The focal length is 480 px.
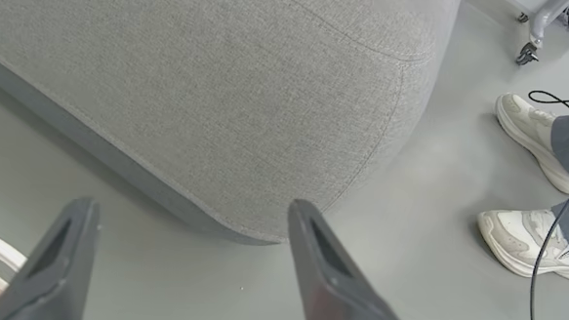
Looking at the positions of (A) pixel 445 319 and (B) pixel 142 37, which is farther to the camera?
(A) pixel 445 319

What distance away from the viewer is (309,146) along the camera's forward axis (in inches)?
15.66

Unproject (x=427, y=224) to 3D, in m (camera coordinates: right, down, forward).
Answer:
(0.228, 0.107, 0.808)

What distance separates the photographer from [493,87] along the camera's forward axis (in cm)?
130.9

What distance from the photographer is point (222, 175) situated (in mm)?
429

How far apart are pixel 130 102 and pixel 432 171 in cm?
64.6

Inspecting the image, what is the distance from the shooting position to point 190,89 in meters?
0.39

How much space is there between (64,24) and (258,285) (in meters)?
0.38

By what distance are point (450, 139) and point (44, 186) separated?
2.636 ft

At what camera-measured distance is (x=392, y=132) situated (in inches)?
16.53

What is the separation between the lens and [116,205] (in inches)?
21.44

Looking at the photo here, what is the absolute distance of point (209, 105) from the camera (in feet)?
1.29

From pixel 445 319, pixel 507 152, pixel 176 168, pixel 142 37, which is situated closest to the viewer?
pixel 142 37

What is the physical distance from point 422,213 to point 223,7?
57.0 centimetres

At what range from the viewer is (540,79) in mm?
1517

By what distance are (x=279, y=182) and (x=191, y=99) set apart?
0.348ft

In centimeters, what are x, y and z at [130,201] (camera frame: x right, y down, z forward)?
(-18.8, 5.1, 55.7)

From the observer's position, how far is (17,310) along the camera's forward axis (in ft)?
0.23

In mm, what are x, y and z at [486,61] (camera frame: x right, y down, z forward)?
(533, -259, 1403)

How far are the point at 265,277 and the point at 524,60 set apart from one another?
1214 millimetres

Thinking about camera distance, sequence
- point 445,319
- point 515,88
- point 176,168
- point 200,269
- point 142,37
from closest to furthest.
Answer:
1. point 142,37
2. point 176,168
3. point 200,269
4. point 445,319
5. point 515,88

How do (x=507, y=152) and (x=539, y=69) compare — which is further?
(x=539, y=69)

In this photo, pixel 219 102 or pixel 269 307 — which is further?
pixel 269 307
